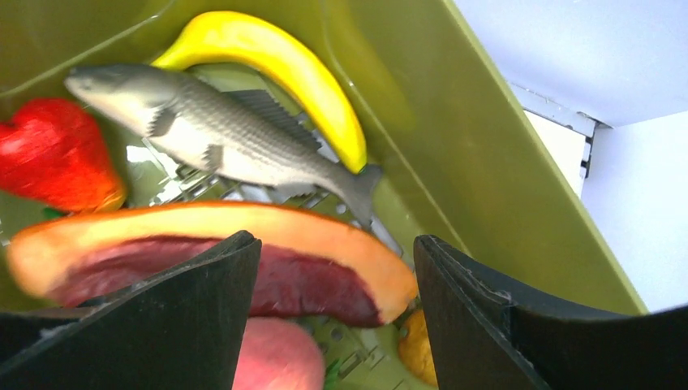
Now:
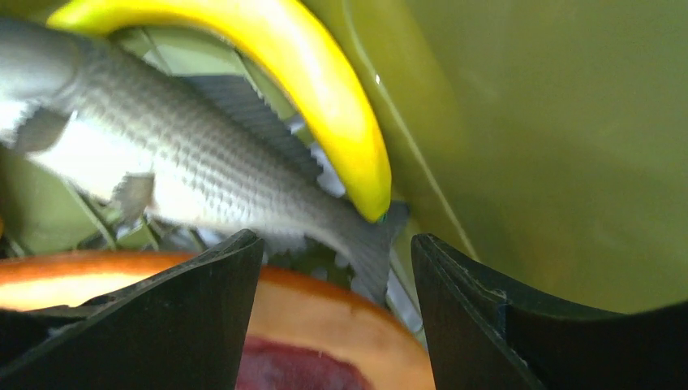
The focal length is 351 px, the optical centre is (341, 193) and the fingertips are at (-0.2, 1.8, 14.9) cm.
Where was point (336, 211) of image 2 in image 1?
[332, 167]
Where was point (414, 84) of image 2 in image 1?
[374, 85]
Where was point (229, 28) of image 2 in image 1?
[257, 60]
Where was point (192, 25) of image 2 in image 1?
[234, 61]
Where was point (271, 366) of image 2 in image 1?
[299, 272]
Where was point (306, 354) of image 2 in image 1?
[321, 263]
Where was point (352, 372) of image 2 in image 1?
[353, 276]
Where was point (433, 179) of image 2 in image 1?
[393, 142]
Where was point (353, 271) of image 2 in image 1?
[347, 205]
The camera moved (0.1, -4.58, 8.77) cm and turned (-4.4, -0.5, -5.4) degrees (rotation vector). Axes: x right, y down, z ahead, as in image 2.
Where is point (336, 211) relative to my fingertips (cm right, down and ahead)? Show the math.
Match in image 1: (332, 167)
Lens distortion: small
With the camera's turn undone = (332, 167) rotated by (4.4, 0.5, 5.4) degrees = (339, 139)
Parallax in y = 139 - 211 = -72 px
Pixels from centre = 139 - 193 = -54 px
Depth = (focal length * move down - pixels from centre * move ahead) / parallax = (351 * (-4.58) - (-54) * 8.77) / (-72) = (-1607.58 - (-473.58)) / (-72) = -1134 / (-72) = 15.8 cm
Right of the camera = (x - centre x) * depth / focal length = (336 - 341) * 15.8 / 351 = -0.2 cm
Down from the camera = (y - centre y) * depth / focal length = (211 - 193) * 15.8 / 351 = 0.8 cm
From the fingertips = (right, down, depth) - fingertips = (-0.2, 0.8, 15.8) - (-0.2, 1.8, 14.9) = (0.0, -1.0, 0.9) cm
Between the fingers? maybe
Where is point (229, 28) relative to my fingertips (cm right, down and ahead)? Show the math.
Match in image 1: (257, 60)
Lens distortion: small
With the camera's turn undone = (257, 60) rotated by (4.4, 0.5, 5.4) degrees = (272, 21)
Parallax in x = 272 - 229 = 43 px
Pixels from centre = 272 - 341 = -69 px
Depth = (focal length * move right - pixels from centre * move ahead) / parallax = (351 * 0.1 - (-69) * 8.77) / 43 = (35.1 - (-605.13)) / 43 = 640.23 / 43 = 14.9 cm
Right of the camera = (x - centre x) * depth / focal length = (229 - 341) * 14.9 / 351 = -4.8 cm
Down from the camera = (y - centre y) * depth / focal length = (28 - 193) * 14.9 / 351 = -7.0 cm
From the fingertips = (right, down, depth) - fingertips = (-4.8, -7.0, 14.9) - (-0.2, 1.8, 14.9) = (-4.6, -8.8, 0.0) cm
Between the fingers? no
